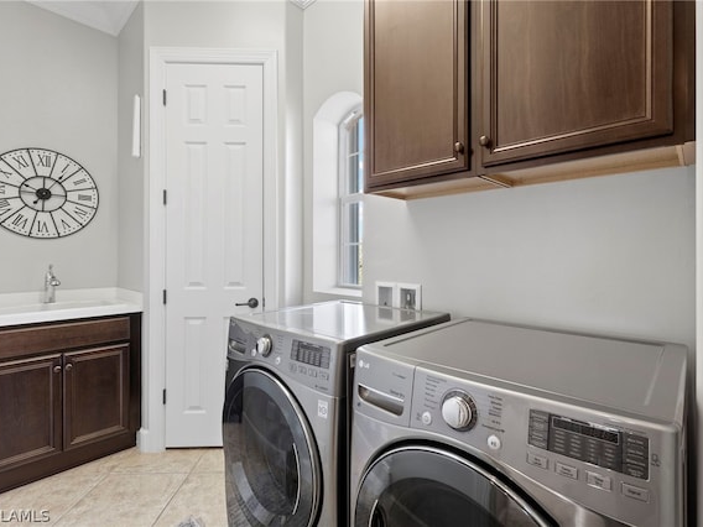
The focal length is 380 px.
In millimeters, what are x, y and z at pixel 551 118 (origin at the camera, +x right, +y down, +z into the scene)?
(544, -396, 1017)

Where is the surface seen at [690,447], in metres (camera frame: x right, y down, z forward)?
(0.70, 0.38, 0.77)

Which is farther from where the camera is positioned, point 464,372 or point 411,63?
point 411,63

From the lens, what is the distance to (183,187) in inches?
97.1

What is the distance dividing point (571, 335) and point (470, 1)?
110 centimetres

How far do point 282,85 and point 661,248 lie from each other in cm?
221

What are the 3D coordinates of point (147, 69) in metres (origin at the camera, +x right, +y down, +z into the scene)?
(-1.31, -1.24, 2.45)

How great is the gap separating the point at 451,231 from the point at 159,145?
194cm

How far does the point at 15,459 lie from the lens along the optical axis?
2.06 m

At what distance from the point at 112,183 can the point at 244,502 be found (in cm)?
259

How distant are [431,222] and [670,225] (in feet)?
2.78

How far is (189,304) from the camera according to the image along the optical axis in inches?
97.2

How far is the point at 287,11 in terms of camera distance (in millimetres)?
2437

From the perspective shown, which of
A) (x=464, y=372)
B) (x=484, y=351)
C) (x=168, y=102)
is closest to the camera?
(x=464, y=372)

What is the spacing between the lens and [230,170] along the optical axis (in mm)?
2484

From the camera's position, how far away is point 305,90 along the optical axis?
2564mm

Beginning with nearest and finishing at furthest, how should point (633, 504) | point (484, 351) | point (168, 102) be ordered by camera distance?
point (633, 504), point (484, 351), point (168, 102)

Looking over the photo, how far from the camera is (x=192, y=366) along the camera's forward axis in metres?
2.47

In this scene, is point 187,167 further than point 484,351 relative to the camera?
Yes

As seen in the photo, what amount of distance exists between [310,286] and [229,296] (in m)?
0.53

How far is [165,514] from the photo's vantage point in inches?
73.4

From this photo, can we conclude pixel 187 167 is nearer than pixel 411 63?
No

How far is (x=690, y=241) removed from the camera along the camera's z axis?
3.57ft
